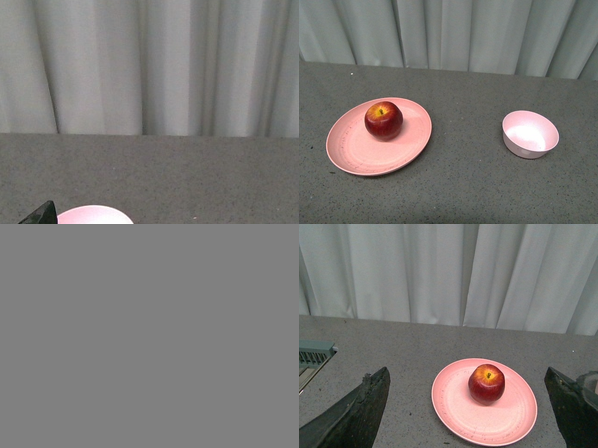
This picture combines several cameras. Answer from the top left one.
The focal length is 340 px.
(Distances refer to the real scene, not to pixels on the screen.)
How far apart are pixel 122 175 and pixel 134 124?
0.481 ft

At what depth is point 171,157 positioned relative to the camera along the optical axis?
625mm

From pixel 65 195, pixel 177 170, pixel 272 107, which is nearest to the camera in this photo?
pixel 65 195

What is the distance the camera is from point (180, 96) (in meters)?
0.667

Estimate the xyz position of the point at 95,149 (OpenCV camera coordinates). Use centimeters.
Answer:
(-10.1, 7.2, 65.6)

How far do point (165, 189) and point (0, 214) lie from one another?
0.822 ft

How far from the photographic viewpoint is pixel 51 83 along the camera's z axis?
2.212ft

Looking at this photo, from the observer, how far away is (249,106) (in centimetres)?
67.0

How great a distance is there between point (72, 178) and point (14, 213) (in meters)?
0.106

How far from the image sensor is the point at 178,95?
66.6 cm

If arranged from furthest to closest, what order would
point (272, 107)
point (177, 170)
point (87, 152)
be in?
point (272, 107), point (87, 152), point (177, 170)

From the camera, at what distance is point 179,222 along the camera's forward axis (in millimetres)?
480

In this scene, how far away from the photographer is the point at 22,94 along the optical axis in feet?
2.173

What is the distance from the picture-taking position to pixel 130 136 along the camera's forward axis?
69.5 cm

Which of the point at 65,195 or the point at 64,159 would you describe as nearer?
the point at 65,195

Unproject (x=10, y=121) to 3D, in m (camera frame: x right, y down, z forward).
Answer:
(-0.278, 0.019, 0.697)

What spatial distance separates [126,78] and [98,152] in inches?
5.83

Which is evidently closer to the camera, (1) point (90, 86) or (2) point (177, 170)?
(2) point (177, 170)

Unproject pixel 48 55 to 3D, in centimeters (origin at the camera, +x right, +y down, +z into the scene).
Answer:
(-18.5, -10.3, 64.6)

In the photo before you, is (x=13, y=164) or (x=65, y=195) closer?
(x=65, y=195)

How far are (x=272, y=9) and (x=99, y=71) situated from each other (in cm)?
32.3

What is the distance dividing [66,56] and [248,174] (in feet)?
1.266

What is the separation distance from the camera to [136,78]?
25.88 inches
